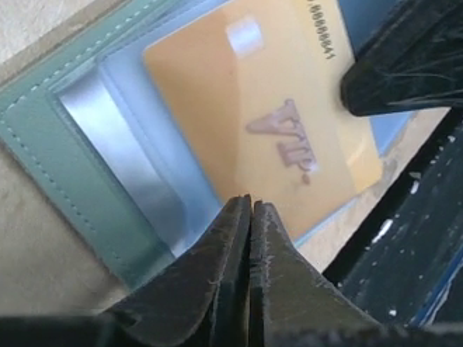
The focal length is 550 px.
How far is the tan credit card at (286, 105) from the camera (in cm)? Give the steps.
Actual size ~ 4.8 cm
Endpoints: (197, 156), (342, 75)
Size in pixels = sqrt((342 - 197)**2 + (156 - 75)**2) = 166 px
Distance = focal length * actual size / size in pixels = 550 * 4.8 / 166 = 15.9 cm
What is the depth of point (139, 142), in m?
0.144
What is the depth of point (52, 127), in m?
0.131
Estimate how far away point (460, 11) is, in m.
0.143
